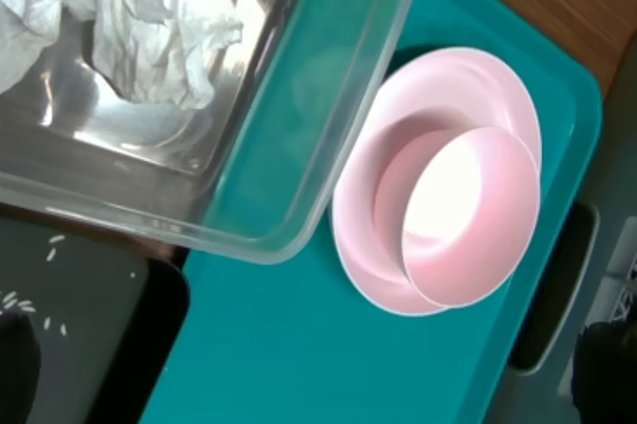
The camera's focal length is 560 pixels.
left/right shift for the pink plate at 454,90 (inches): right 4.1
distance from fingertips to the teal tray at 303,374 (inches): 12.1
remaining TCP advance to the pink plate at 454,90 (inches): 11.9
